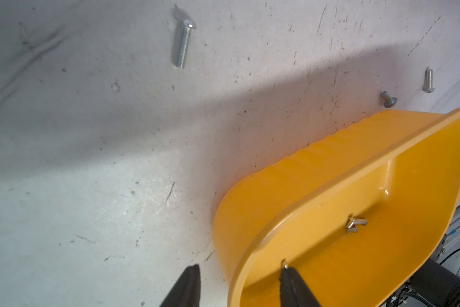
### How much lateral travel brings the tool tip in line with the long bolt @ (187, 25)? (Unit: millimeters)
Probably 29 millimeters to the left.

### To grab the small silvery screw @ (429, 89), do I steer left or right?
Right for the small silvery screw @ (429, 89).

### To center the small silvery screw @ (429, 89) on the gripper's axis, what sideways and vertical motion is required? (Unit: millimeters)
You'd move 208 millimeters to the right and 42 millimeters up.

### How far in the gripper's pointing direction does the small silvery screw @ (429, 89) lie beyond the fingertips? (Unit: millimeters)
184 millimeters along the approach axis.

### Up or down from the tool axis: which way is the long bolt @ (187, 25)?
For pointing at the long bolt @ (187, 25), the required vertical shift in the gripper's frame is up.

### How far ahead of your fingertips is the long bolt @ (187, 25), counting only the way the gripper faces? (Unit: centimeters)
I'd say 7 centimeters.

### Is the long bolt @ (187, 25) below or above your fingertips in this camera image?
The long bolt @ (187, 25) appears above the fingertips in the camera image.

